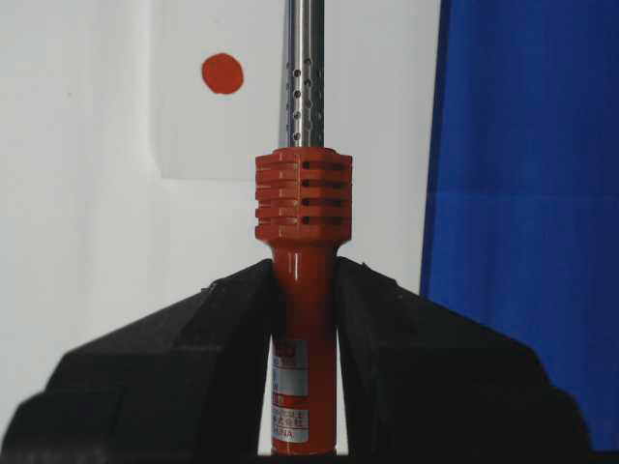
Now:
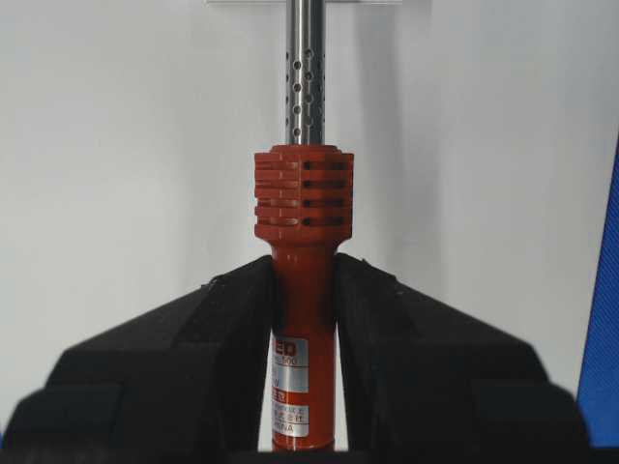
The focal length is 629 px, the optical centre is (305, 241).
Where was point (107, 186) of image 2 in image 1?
[108, 278]
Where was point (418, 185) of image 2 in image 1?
hidden
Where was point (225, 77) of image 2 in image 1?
[188, 214]
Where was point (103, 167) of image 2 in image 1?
[106, 267]
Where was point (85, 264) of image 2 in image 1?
[88, 329]
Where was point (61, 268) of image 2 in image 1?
[72, 331]
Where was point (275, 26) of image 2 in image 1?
[221, 185]
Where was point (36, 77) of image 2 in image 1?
[70, 210]
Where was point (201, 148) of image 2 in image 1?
[170, 257]
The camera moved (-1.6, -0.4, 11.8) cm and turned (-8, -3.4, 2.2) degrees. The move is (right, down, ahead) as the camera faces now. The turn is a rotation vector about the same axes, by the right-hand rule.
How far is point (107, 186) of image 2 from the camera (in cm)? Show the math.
In image 1: (108, 278)
Lens distortion: small
Corrected for the turn = (108, 278) rotated by (8, 3.4, -2.2) degrees = (148, 197)
Disparity in x = 148 - 107 = 41 px
Pixels from centre = 148 - 305 = -157 px
Depth = (focal length × move right - pixels from centre × move ahead) / disparity = (629 × (-1.6) - (-157) × 11.8) / 41 = (-1006.4 - (-1852.6)) / 41 = 846.2 / 41 = 20.6 cm
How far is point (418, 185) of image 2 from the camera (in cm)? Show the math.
In image 1: hidden, so can't triangulate
Depth by eye ≈ 21.8 cm
